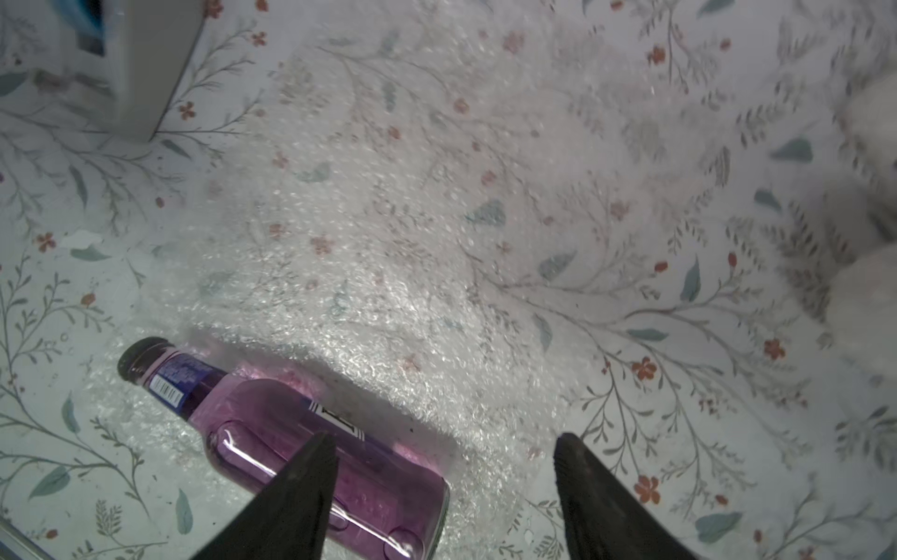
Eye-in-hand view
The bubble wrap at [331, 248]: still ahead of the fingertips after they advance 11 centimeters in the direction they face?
yes

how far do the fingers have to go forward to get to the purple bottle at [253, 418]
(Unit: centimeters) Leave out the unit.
6.3

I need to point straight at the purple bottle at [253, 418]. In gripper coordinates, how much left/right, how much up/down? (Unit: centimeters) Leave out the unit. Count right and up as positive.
-11.1, -6.2

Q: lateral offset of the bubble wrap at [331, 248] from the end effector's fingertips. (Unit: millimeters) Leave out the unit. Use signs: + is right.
-85

